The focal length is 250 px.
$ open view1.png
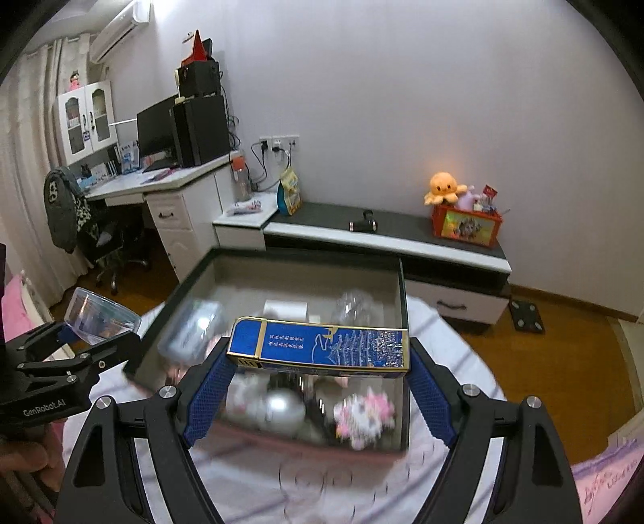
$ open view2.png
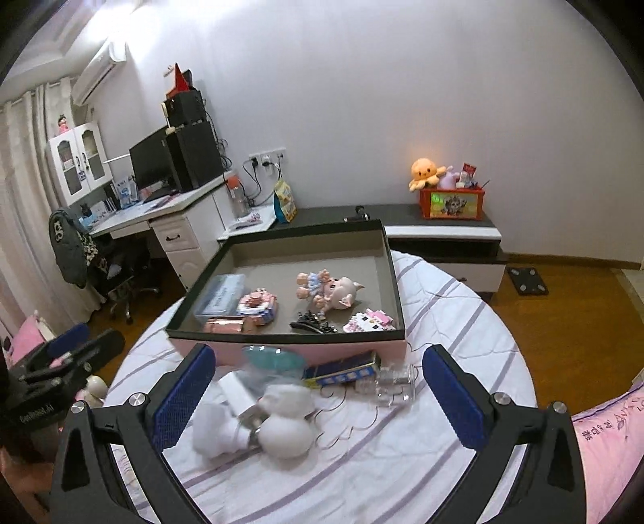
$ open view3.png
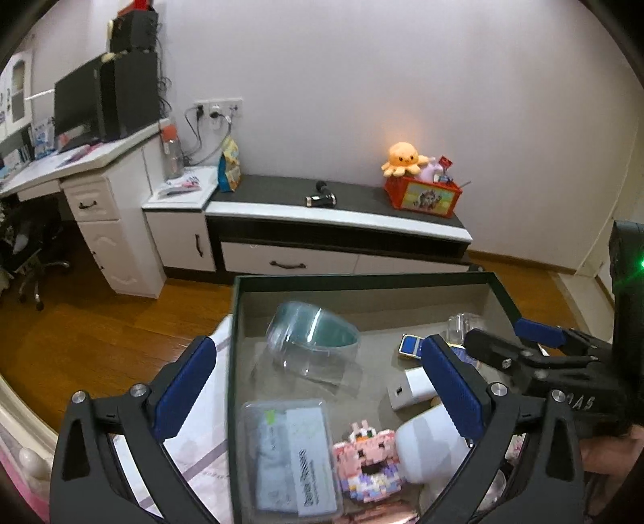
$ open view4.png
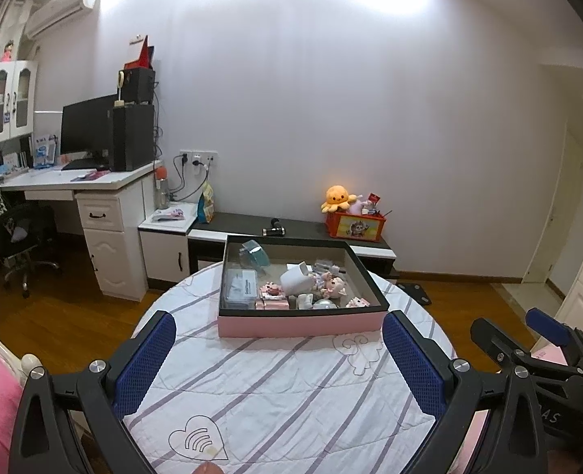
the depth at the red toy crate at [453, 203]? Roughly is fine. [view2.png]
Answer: It's about 104 centimetres away.
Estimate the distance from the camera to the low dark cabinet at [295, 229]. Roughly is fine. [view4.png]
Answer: The low dark cabinet at [295, 229] sits about 150 centimetres away.
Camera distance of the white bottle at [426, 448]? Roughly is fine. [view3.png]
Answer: Maybe 11 centimetres.
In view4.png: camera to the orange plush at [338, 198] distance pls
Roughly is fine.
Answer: I'd estimate 141 centimetres.
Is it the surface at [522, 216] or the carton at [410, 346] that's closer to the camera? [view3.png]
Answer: The carton at [410, 346], by the look of it.
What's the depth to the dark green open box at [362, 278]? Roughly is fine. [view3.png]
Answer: Maybe 21 centimetres.
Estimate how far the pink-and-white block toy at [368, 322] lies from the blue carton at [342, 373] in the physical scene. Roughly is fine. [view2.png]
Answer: Around 7 centimetres, point to point.
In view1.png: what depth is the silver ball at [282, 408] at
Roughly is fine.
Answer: Approximately 18 centimetres.
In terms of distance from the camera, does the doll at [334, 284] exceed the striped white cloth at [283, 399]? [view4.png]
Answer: Yes.
